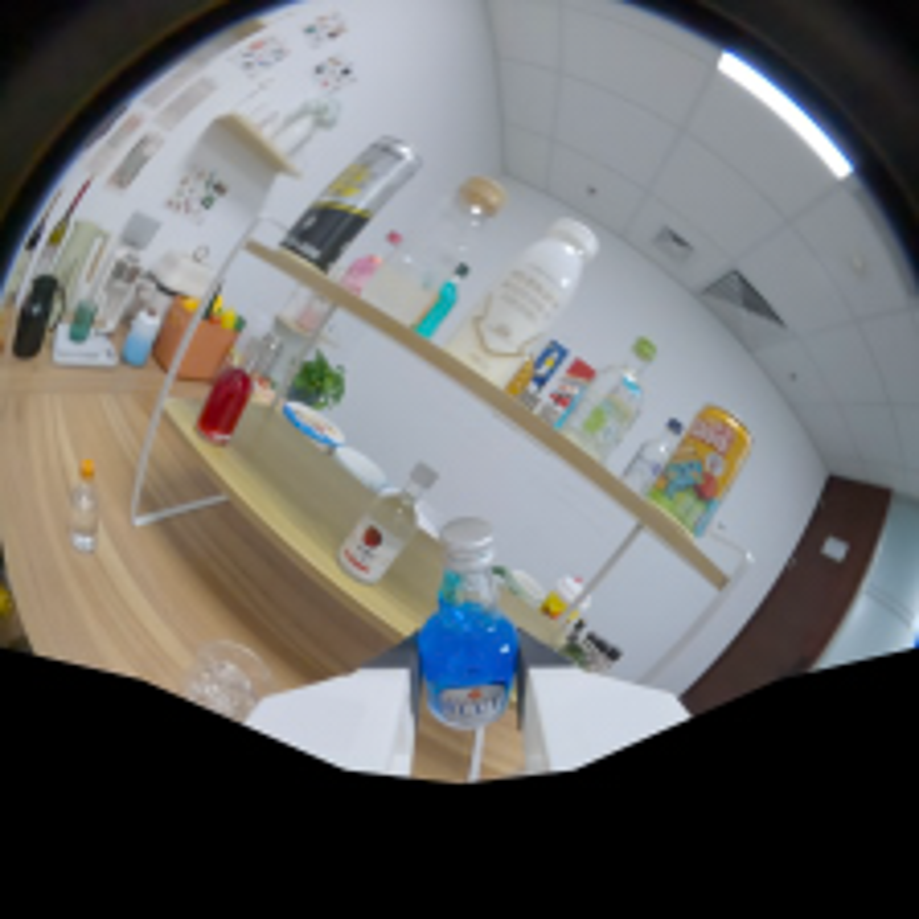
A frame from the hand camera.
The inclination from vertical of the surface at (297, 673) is 90°.
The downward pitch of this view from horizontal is 8°.
